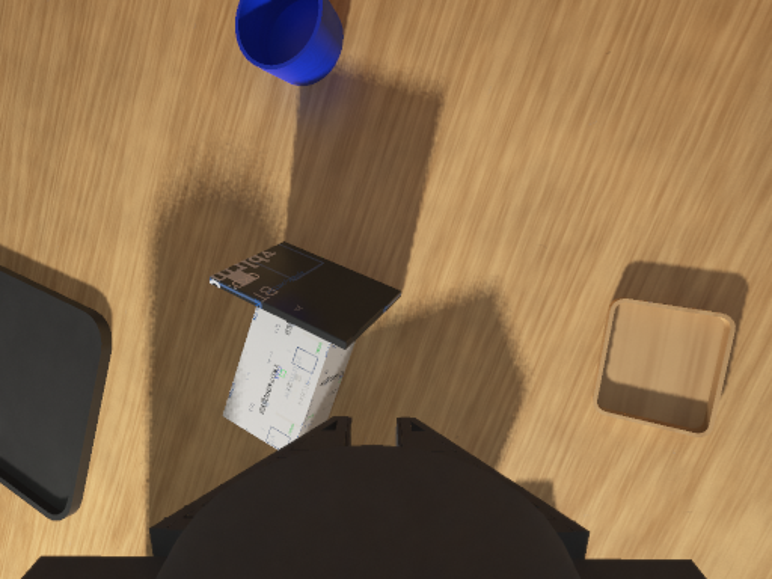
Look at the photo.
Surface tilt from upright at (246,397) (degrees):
90°
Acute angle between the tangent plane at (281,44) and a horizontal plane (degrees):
0°
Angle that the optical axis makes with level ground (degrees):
69°
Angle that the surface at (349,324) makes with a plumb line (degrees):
22°
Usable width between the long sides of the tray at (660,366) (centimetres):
5 centimeters
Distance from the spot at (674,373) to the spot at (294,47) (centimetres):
33 centimeters
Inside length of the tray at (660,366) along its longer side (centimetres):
6 centimeters
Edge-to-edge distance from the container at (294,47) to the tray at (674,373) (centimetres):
24 centimeters
